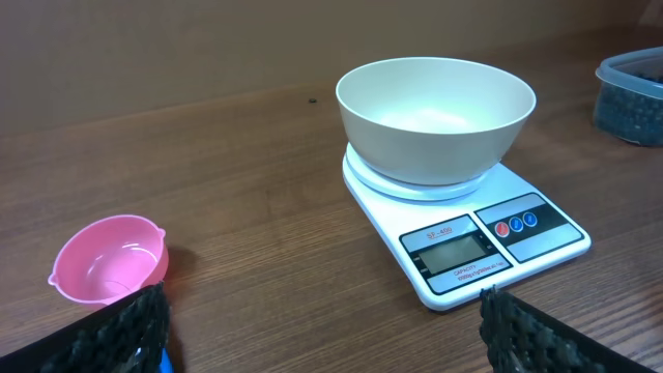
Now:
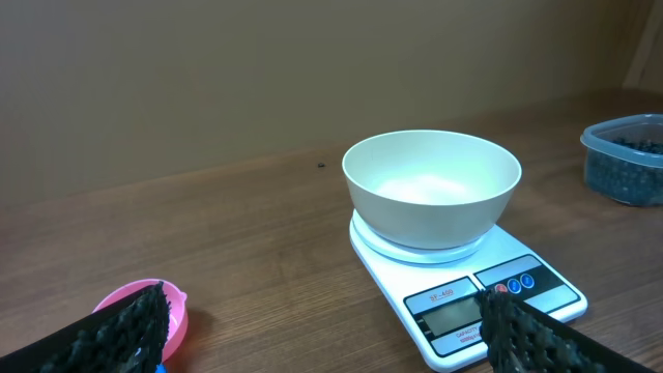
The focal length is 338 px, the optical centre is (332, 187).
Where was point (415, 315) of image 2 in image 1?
[412, 253]
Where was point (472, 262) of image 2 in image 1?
[473, 200]
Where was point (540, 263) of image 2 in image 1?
[544, 202]
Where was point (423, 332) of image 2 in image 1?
[419, 269]
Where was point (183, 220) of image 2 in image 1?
[163, 156]
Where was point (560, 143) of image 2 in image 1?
[569, 81]
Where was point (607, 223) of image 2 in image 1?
[614, 163]
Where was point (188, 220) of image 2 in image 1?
[168, 156]
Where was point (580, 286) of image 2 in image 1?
[584, 225]
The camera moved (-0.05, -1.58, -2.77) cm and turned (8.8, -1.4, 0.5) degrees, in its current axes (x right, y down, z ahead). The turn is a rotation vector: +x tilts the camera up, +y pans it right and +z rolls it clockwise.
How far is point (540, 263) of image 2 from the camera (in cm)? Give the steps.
In image 1: (544, 202)
Lens distortion: small
With the camera's turn undone = (544, 202) rotated by (-8.8, 1.4, -0.5) degrees = (560, 253)
Shift in x = 560 - 540 = 20 px
Pixels from centre = 560 - 332 = 228 px
Depth = (focal length * move right - pixels from centre * move ahead) / shift = (338 * (-0.05) - 228 * (-2.77)) / 20 = (-16.9 - (-631.56)) / 20 = 614.66 / 20 = 30.7 cm
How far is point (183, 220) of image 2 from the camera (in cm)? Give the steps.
In image 1: (163, 156)
Lens distortion: small
With the camera's turn undone = (163, 156) rotated by (-8.8, 1.4, -0.5) degrees = (173, 210)
Shift in x = 173 - 183 = -10 px
Pixels from centre = 173 - 332 = -159 px
Depth = (focal length * move right - pixels from centre * move ahead) / shift = (338 * (-0.05) - (-159) * (-2.77)) / (-10) = (-16.9 - 440.43) / (-10) = -457.33 / (-10) = 45.7 cm
